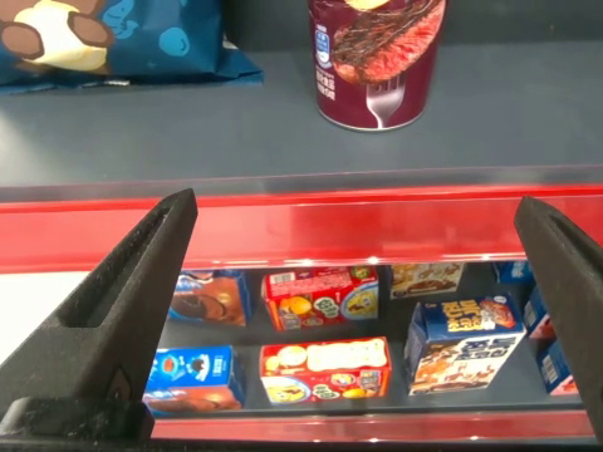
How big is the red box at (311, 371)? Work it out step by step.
True span ≈ 14.4 cm
Edge pixels: (260, 375), (390, 366)
Span in the image = sqrt((390 - 260)^2 + (375 - 366)^2) = 130 px
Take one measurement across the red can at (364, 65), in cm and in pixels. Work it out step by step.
True span ≈ 6.0 cm
Edge pixels: (315, 65), (434, 65)
Span in the image = 434 - 315 = 119 px
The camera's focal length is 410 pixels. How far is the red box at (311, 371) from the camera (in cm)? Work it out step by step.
Distance = focal length * true span / span in the image = 410 * 14.4 / 130 = 45.4 cm
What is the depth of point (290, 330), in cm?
55.6
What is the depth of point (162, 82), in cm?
25.5
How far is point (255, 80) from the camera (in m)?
0.257
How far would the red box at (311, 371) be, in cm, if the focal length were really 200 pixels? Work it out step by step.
Distance = focal length * true span / span in the image = 200 * 14.4 / 130 = 22.2 cm
